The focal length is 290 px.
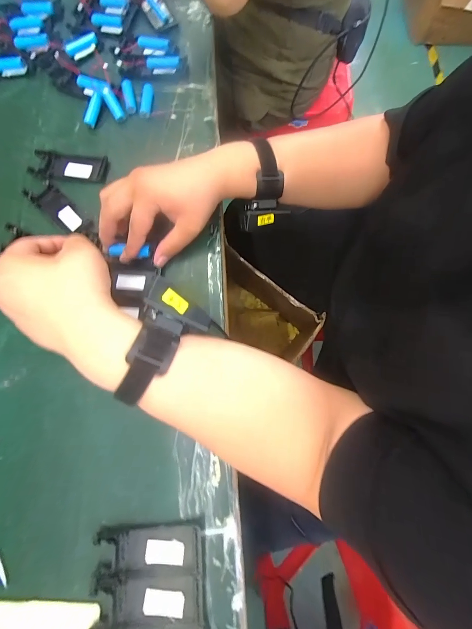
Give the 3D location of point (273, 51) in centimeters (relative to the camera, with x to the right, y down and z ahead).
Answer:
(7.7, -54.6, 50.2)

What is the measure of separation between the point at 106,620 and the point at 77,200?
1.471 ft

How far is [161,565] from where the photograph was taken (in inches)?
12.64

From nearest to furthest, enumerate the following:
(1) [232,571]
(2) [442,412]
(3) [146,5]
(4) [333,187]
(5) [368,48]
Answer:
(2) [442,412], (1) [232,571], (4) [333,187], (3) [146,5], (5) [368,48]

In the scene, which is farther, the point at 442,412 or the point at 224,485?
the point at 224,485

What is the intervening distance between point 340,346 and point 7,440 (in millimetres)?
393

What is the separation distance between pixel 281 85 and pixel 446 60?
133.4cm

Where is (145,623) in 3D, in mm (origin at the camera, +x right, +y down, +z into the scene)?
(-79, 272, 316)

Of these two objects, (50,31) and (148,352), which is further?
(50,31)

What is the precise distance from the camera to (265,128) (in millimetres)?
679

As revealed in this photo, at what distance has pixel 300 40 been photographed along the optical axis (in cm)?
48.1

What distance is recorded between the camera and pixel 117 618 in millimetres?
317

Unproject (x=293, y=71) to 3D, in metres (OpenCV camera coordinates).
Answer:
(0.125, -0.531, 0.534)

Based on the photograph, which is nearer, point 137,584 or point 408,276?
point 408,276

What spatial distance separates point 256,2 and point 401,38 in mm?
1234

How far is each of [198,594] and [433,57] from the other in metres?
2.002

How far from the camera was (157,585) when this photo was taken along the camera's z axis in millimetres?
321

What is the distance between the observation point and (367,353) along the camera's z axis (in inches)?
11.40

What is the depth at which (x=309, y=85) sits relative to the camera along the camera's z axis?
0.566 metres

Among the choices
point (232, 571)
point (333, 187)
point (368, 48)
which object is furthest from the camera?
point (368, 48)

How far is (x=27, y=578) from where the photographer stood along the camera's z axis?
331mm

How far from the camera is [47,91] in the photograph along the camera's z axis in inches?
16.28

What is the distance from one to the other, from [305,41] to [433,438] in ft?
2.278
